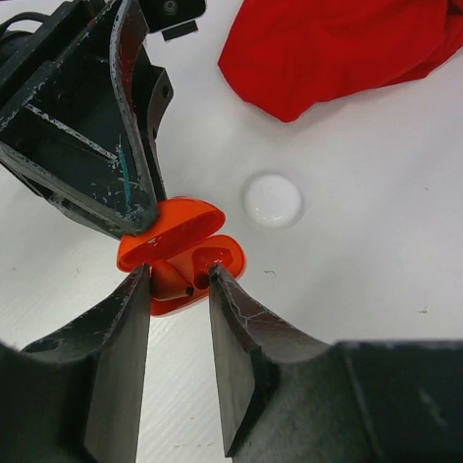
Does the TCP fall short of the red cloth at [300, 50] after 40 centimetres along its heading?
No
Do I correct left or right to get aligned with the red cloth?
right
